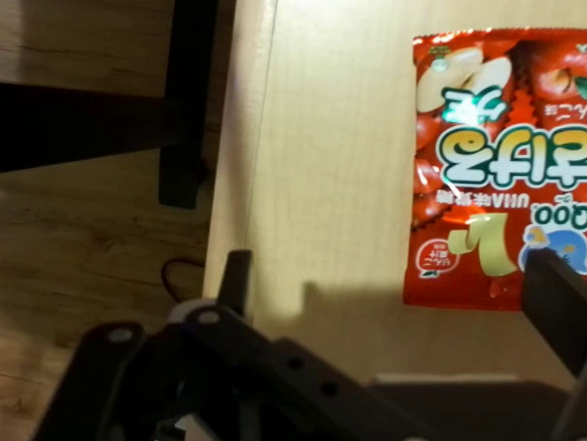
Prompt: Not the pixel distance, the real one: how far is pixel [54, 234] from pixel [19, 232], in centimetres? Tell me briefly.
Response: The vector from pixel [54, 234] to pixel [19, 232] has a length of 8.5cm.

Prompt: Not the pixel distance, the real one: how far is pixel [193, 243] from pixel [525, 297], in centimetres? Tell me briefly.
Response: The vector from pixel [193, 243] to pixel [525, 297] has a length of 103.2cm.

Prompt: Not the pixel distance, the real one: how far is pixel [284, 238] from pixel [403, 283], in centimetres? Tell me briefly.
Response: The vector from pixel [284, 238] to pixel [403, 283] has a length of 7.2cm.

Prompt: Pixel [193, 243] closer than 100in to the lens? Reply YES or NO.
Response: YES.

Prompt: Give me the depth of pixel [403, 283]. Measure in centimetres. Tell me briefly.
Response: From where the picture was taken, pixel [403, 283] is about 27.0cm away.

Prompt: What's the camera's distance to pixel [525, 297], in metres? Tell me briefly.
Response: The z-distance from the camera to pixel [525, 297] is 0.160m.

